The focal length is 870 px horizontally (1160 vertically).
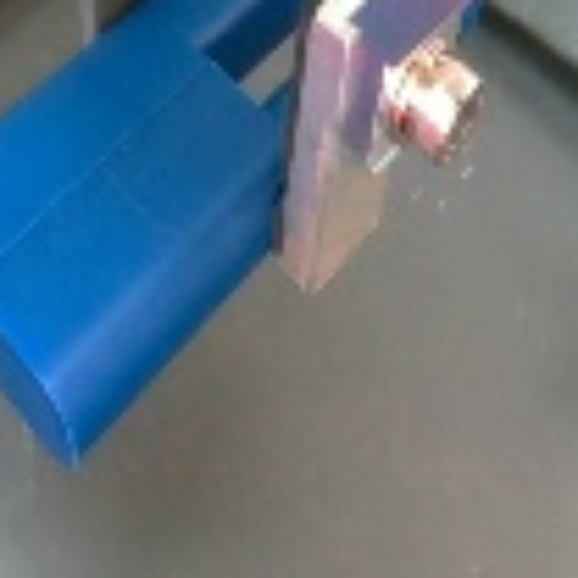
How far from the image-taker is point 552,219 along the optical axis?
26.3 cm

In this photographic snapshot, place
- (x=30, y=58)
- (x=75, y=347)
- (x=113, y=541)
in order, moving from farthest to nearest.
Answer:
(x=30, y=58) > (x=113, y=541) > (x=75, y=347)

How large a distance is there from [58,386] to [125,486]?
9.6 centimetres

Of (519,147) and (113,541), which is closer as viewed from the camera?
(113,541)

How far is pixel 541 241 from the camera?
26.0 cm

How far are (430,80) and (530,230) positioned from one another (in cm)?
15.4

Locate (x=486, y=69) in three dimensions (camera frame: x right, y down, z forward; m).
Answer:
(0.061, -0.052, 0.285)

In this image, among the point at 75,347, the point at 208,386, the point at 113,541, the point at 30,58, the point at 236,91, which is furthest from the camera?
the point at 30,58

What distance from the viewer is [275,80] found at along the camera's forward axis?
0.890 feet

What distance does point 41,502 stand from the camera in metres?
0.203

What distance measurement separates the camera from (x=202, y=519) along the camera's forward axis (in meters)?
0.208

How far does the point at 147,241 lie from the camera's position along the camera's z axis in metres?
0.129

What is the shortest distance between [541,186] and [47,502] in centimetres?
15.9

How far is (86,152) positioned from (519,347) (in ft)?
0.476

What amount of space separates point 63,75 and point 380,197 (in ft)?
0.179

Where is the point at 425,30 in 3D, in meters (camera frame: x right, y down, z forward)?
(0.017, -0.025, 0.114)

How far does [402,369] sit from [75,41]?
124mm

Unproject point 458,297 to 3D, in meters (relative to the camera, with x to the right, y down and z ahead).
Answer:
(0.045, 0.002, 0.247)

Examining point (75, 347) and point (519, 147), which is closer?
point (75, 347)

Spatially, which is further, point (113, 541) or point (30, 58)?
point (30, 58)

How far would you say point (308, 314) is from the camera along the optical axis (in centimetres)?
23.7

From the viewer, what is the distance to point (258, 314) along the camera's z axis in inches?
9.24

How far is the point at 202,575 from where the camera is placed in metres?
0.203
